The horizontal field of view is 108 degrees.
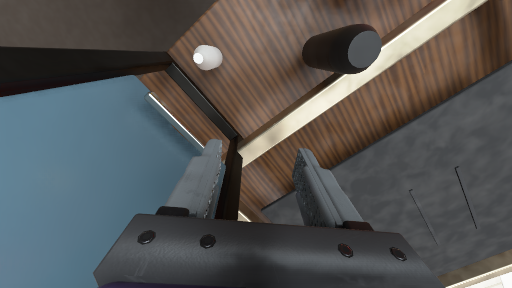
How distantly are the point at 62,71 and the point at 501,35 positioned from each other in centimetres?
79.3

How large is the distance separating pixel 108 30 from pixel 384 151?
142.3 centimetres

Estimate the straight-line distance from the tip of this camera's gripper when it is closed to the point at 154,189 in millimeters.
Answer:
117

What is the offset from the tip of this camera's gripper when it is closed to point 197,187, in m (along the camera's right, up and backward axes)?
(-0.031, -0.009, 0.062)

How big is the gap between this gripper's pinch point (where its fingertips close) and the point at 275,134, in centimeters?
25.1

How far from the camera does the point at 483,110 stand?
37.5 centimetres

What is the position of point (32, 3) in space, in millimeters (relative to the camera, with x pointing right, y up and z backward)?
(-1171, 736, -975)

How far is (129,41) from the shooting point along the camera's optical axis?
3.475 ft

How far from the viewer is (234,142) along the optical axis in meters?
0.455

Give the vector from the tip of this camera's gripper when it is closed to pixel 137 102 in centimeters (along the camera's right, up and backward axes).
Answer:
(-15.9, 6.7, -9.4)

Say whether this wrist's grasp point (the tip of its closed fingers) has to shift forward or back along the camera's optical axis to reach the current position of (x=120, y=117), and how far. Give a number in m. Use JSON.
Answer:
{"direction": "forward", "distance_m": 0.055}

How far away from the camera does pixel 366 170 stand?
1.418 ft

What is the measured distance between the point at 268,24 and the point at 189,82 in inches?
8.52

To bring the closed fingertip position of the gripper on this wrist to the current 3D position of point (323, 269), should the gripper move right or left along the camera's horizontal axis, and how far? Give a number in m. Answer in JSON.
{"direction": "right", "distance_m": 0.017}

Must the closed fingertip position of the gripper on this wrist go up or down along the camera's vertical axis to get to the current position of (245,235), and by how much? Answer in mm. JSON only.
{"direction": "down", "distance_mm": 17}

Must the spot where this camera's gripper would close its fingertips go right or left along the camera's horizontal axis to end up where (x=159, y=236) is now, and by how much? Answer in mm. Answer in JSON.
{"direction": "left", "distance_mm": 31}

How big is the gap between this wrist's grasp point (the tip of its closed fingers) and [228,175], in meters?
0.189

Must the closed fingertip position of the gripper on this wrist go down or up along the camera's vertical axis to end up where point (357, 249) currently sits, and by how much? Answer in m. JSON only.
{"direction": "down", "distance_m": 0.022}

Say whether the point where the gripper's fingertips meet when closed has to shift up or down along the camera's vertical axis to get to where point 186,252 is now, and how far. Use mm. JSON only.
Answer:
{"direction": "down", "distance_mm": 18}

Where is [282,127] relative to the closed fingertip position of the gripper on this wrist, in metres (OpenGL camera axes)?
(0.054, 0.047, -0.239)
